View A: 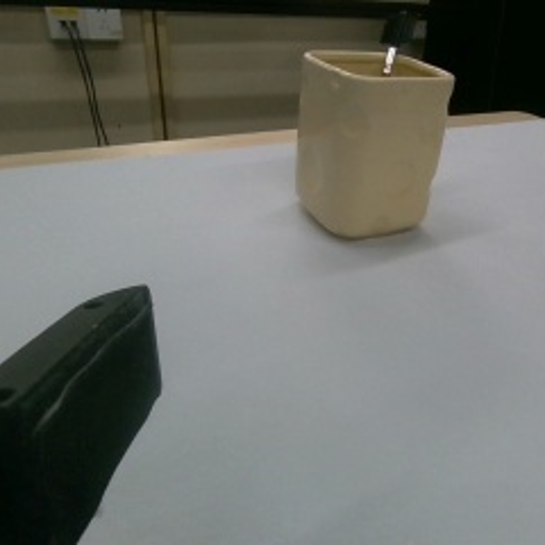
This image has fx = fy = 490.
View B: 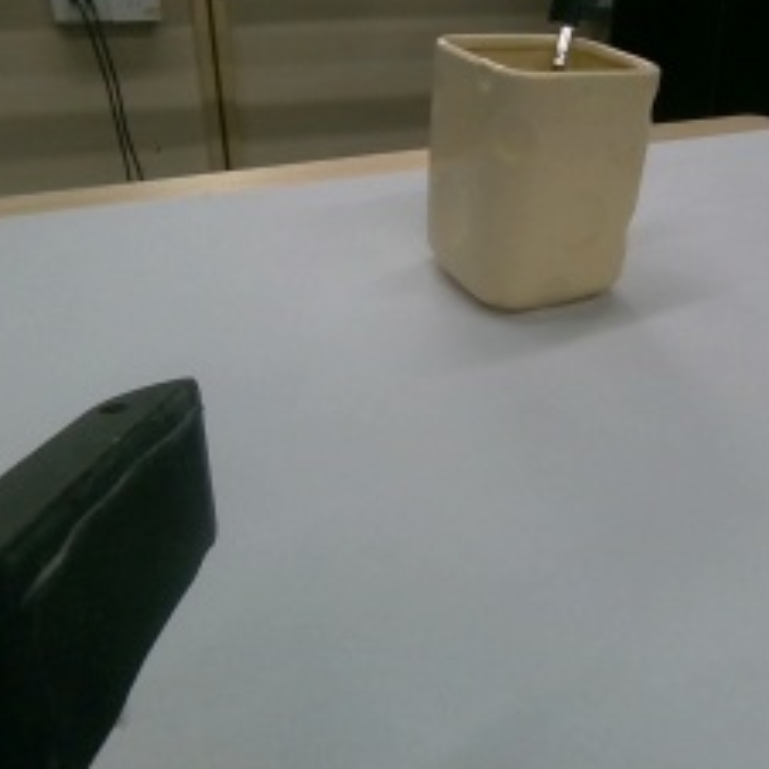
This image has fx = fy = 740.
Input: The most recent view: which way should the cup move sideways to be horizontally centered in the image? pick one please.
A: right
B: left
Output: B
